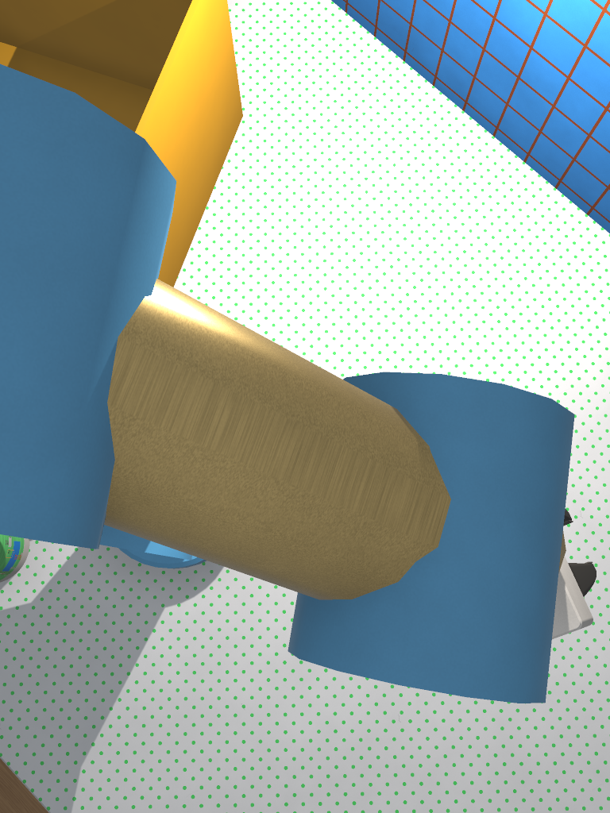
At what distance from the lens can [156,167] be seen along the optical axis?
0.742 ft

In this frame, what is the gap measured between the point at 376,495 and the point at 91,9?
2.093 ft

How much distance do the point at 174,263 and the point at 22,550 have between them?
29.6 centimetres

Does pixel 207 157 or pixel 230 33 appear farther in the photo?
pixel 207 157

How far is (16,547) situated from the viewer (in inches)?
27.36

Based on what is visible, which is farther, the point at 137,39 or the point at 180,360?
the point at 137,39

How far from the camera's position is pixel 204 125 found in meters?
0.706

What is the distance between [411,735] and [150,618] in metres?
0.251

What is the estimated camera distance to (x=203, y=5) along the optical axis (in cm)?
60.6

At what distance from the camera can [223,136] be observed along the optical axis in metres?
0.774

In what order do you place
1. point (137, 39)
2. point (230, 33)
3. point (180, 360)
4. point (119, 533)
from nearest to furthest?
point (180, 360) → point (119, 533) → point (230, 33) → point (137, 39)

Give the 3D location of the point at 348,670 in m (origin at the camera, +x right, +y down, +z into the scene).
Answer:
(0.015, 0.092, 0.280)

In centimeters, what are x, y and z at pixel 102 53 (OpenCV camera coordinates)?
(-19.9, -34.7, 78.7)

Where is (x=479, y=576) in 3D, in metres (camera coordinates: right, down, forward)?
(0.061, 0.059, 0.278)

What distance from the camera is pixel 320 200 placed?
2.621 ft

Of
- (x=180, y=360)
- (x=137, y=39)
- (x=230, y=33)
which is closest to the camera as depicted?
(x=180, y=360)

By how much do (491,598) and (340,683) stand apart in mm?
461

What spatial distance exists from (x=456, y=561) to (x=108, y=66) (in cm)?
70.6

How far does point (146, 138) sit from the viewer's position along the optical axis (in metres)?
0.584

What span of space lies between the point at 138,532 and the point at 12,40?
2.448 feet

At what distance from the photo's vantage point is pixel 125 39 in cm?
75.0

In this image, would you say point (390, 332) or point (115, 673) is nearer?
point (115, 673)

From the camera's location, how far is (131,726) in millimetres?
696
